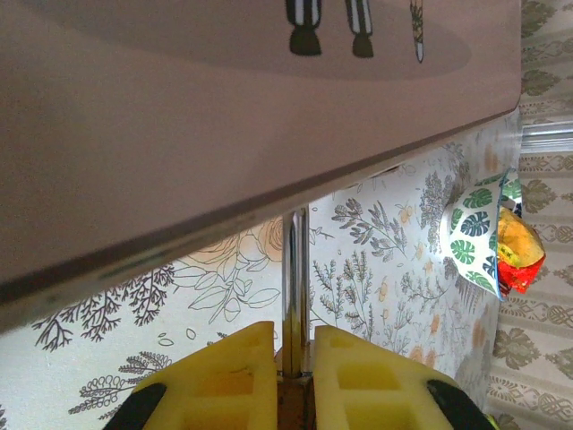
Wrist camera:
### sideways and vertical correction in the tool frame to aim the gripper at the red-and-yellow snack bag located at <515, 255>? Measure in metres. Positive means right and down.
(0.207, 0.102)

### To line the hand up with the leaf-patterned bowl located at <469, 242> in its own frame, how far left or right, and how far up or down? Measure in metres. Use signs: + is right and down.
(0.151, 0.078)

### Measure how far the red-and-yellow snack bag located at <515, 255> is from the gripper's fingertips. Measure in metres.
0.308

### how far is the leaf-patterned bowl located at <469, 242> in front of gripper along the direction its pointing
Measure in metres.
0.188

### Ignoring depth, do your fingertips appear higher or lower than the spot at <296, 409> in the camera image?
higher

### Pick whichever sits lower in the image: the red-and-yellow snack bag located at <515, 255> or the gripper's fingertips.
the gripper's fingertips

